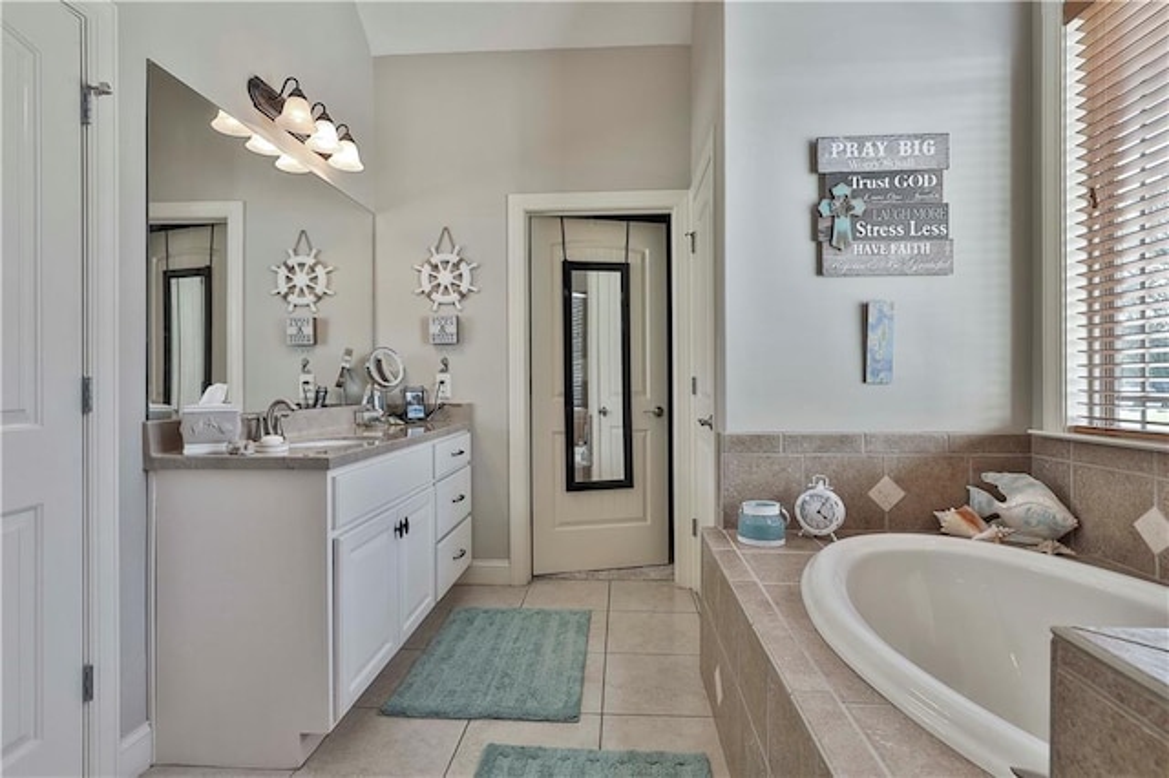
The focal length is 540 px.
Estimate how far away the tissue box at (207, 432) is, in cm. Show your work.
Edges: (179, 429), (241, 429)
Real size ~ 18.4 cm
Size in pixels = 241 - 179 = 62 px
Depth = focal length * real size / size in pixels = 540 * 18.4 / 62 = 160.3 cm
